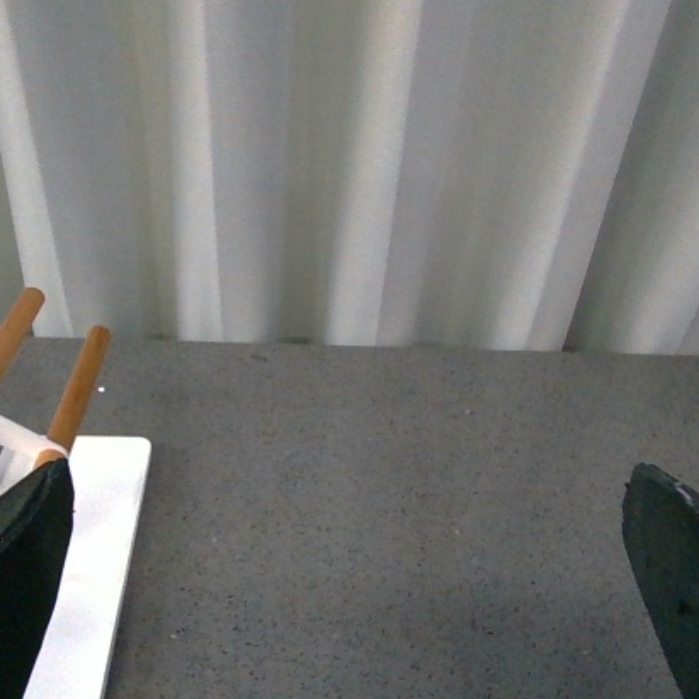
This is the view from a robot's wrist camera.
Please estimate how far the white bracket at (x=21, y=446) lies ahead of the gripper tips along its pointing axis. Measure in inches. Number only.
7.7

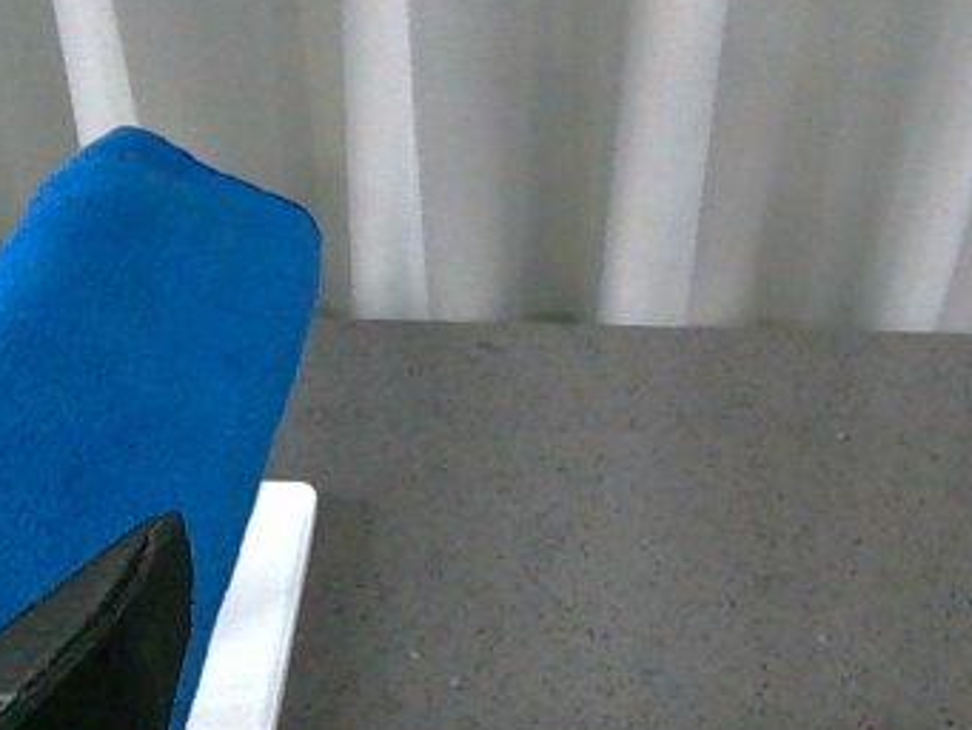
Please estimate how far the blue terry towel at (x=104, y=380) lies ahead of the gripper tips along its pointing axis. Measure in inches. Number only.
7.8

